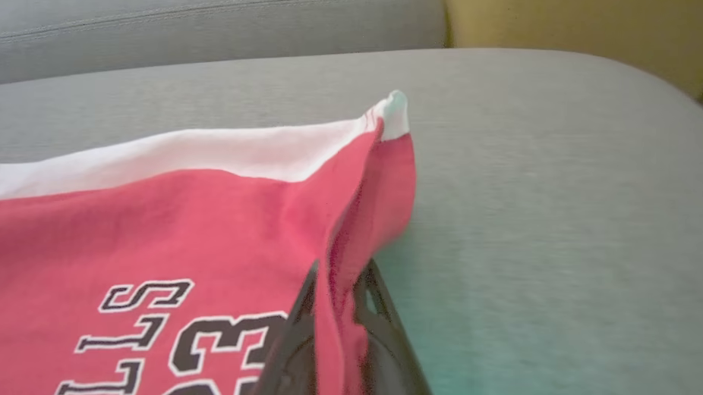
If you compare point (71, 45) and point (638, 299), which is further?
point (71, 45)

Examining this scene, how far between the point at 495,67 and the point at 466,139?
0.094m

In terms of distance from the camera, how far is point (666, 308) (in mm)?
146

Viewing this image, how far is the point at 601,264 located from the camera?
0.521 feet

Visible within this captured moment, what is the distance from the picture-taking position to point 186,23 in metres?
0.400

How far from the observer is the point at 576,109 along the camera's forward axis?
239mm

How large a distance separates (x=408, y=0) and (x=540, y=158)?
0.309 meters

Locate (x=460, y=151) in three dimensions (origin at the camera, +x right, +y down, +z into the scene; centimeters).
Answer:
(5.8, -2.4, 20.5)

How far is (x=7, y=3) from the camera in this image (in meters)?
0.407

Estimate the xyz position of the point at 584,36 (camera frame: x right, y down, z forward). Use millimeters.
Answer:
(227, -157, 384)

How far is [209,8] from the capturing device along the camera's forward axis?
401mm

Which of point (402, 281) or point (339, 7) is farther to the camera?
point (339, 7)

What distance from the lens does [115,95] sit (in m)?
0.248

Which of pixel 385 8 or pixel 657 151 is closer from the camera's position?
pixel 657 151

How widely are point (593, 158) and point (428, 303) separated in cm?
13.2

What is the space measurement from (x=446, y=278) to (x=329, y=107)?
0.433ft

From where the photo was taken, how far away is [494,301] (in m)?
0.145
